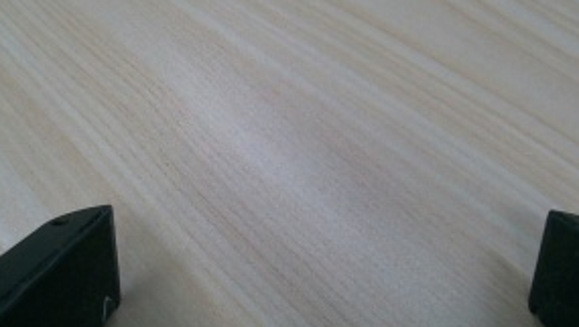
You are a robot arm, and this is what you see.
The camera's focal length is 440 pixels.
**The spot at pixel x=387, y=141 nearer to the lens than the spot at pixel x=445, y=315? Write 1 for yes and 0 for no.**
0

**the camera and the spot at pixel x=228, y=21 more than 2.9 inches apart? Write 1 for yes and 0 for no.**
1

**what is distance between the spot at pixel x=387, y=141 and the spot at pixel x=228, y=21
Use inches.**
2.5 inches

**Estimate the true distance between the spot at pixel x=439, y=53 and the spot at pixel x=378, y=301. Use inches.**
3.1 inches

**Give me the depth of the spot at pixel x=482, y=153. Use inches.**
4.6 inches

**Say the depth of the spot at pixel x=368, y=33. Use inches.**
5.4 inches

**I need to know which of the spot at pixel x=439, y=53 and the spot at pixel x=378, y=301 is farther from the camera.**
The spot at pixel x=439, y=53

